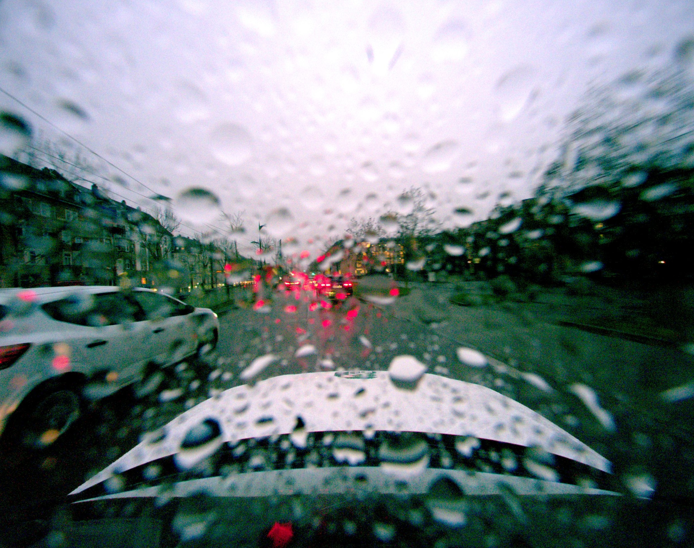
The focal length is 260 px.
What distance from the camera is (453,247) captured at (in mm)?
33865

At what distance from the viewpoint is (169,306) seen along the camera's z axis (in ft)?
13.0

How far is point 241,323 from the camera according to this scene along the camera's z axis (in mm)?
9008

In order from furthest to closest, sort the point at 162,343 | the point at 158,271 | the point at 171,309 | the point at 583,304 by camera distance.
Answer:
the point at 158,271
the point at 583,304
the point at 171,309
the point at 162,343

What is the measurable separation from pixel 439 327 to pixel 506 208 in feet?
56.8

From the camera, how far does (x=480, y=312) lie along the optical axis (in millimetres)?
9025

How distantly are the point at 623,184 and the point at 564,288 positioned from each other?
8.48 metres

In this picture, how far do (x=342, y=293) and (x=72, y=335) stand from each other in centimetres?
1125

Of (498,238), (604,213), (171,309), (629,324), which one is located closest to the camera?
(171,309)

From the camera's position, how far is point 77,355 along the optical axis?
2674 millimetres

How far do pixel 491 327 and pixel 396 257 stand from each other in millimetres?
42055

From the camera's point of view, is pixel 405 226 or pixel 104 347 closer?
pixel 104 347

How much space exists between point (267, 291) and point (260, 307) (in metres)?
12.2

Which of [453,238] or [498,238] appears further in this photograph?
[453,238]

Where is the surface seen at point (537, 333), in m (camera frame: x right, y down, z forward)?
(4.25, 1.38, 5.95)

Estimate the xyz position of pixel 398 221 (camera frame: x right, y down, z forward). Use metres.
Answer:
(3.44, -3.68, 19.14)

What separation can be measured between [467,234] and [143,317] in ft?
87.2

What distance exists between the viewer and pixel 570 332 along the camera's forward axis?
5897 mm

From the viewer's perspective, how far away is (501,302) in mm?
10824

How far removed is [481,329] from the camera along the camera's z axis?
670cm

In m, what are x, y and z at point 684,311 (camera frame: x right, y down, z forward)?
(9.07, 1.04, 7.08)

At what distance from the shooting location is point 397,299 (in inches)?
588

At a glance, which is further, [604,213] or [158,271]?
[158,271]
